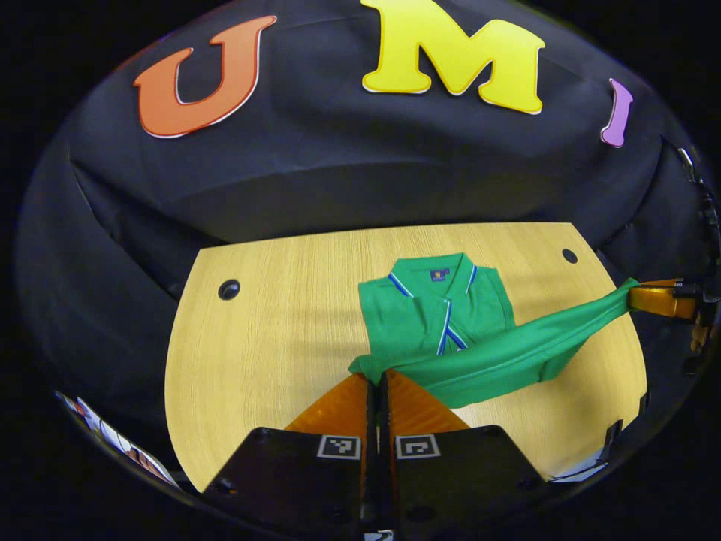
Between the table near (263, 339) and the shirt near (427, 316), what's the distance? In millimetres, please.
The segment joining the table near (263, 339) and the shirt near (427, 316) has a length of 278 mm.
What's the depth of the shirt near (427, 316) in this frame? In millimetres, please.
The camera is separated from the shirt near (427, 316) by 370 mm.
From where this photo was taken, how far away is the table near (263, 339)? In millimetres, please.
The z-distance from the camera to the table near (263, 339) is 369 mm.
